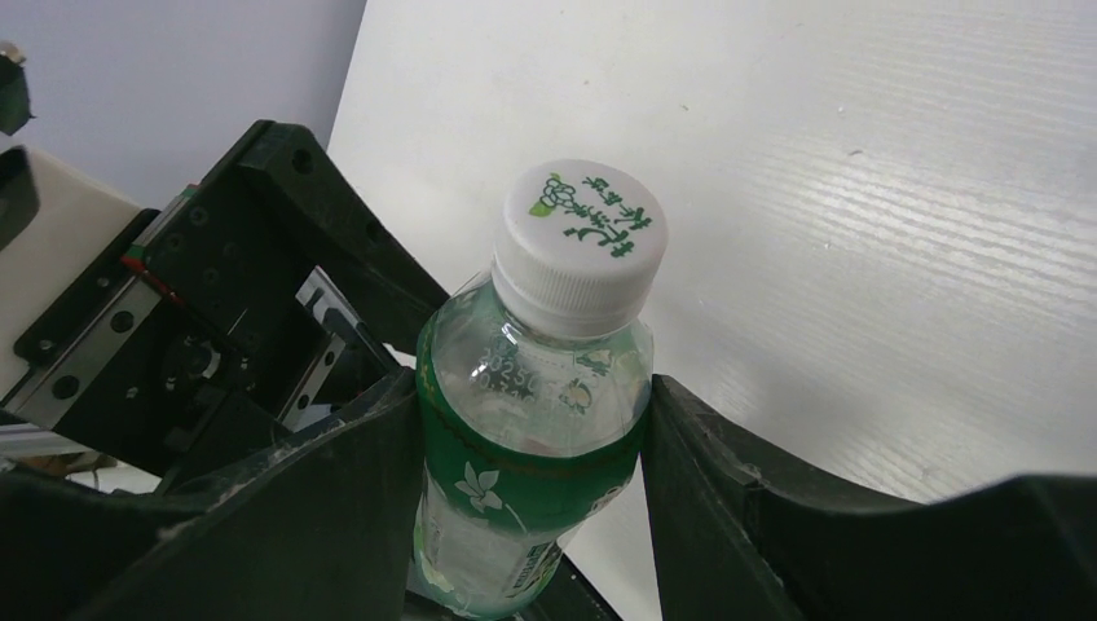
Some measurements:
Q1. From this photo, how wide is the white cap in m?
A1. 0.027

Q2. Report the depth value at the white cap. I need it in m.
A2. 0.094

